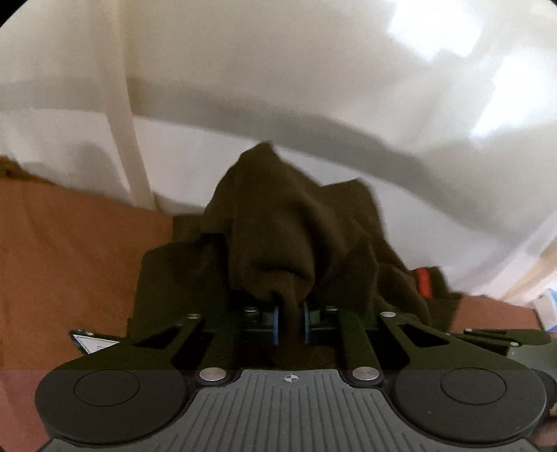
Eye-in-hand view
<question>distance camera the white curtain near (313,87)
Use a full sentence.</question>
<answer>From the lens, the white curtain near (313,87) is about 7.4in away.</answer>
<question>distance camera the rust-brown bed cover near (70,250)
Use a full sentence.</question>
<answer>From the lens, the rust-brown bed cover near (70,250) is about 7.8in away.</answer>
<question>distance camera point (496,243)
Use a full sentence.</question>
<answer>From the lens, point (496,243) is about 12.2in away.</answer>
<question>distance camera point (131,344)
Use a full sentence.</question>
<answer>From the lens, point (131,344) is about 2.6in away.</answer>
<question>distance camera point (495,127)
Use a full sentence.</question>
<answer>From the lens, point (495,127) is about 7.5in away.</answer>
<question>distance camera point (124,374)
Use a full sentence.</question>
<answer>From the lens, point (124,374) is about 2.1in away.</answer>
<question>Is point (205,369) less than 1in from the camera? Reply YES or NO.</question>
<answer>NO</answer>
